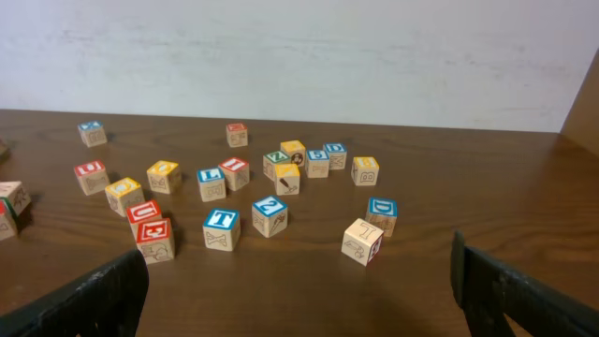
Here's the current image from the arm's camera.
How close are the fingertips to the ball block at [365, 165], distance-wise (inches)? 13.6 inches
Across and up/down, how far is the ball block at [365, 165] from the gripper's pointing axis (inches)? right: 3.7 inches, down: 4.0 inches
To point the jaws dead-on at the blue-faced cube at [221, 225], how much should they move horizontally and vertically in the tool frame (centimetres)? left: 7.7 centimetres, down: 11.0 centimetres
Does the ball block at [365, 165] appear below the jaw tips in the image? no
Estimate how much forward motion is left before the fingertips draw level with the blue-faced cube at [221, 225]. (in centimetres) 18.3 centimetres
